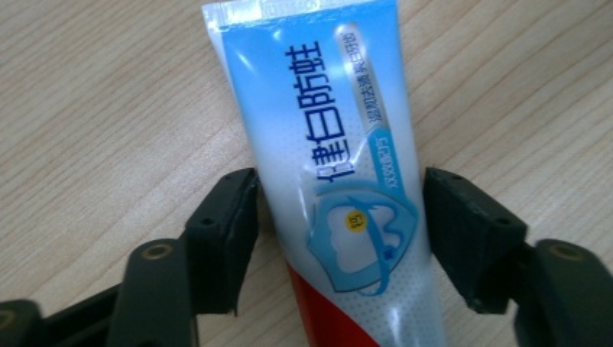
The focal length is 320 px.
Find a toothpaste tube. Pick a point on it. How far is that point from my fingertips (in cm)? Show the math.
Where the fingertips would meet: pixel (333, 194), depth ≈ 11.4 cm
Toothpaste tube: pixel (310, 52), depth ≈ 8.9 cm
Ahead = object depth - fingertip depth = 8.9 - 11.4 = -2.5 cm
Right of the fingertips ≈ -0.9 cm
Down from the fingertips ≈ -4.2 cm
Total distance = sqrt(ahead^2 + right^2 + down^2) = sqrt((-2.5)^2 + (-0.9)^2 + (-4.2)^2) = 5.0 cm
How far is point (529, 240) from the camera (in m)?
0.106
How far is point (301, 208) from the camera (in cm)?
8.4
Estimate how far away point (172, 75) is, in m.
0.104
